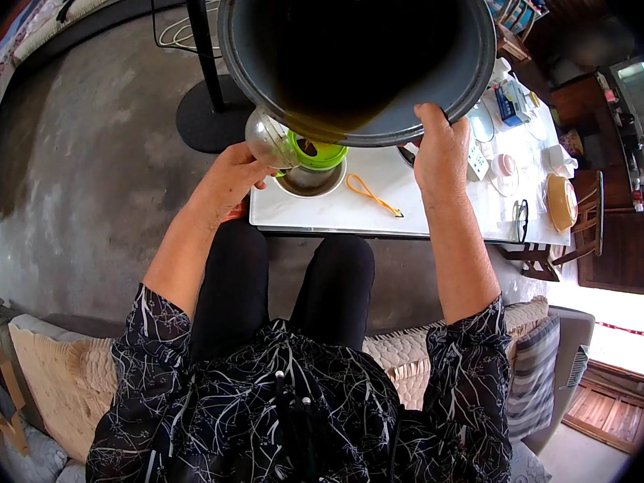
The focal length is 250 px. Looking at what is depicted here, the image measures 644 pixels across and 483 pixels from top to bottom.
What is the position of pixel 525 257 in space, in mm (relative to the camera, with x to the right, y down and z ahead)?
(1234, 86, 1118)

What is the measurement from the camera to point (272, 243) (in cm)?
88.1

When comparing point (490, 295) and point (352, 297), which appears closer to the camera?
point (490, 295)

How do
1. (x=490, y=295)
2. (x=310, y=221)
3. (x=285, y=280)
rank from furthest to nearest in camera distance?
(x=285, y=280) > (x=310, y=221) > (x=490, y=295)

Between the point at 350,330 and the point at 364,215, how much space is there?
0.743 feet

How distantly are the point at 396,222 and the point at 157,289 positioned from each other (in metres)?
0.44

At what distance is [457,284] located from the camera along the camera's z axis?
0.811 ft

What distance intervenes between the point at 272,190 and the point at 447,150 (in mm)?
317

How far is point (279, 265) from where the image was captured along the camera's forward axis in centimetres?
90.3

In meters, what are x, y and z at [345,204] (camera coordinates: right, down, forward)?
(0.044, -0.070, 0.467)

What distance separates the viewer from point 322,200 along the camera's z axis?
1.502 ft

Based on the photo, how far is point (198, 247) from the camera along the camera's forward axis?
260 mm

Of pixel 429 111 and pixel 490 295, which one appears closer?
pixel 429 111

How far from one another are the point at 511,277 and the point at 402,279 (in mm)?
866

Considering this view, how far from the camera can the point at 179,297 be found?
0.823ft

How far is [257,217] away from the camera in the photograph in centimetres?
43.0

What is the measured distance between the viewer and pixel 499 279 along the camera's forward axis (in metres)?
1.17

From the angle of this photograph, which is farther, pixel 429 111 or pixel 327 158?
pixel 327 158

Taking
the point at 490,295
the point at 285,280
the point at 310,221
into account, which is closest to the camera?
the point at 490,295

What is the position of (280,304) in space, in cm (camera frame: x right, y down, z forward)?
(-15.7, 24.0, 91.4)

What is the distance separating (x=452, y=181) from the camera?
0.671ft

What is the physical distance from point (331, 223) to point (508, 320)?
2.915 ft

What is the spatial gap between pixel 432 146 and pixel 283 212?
0.976ft
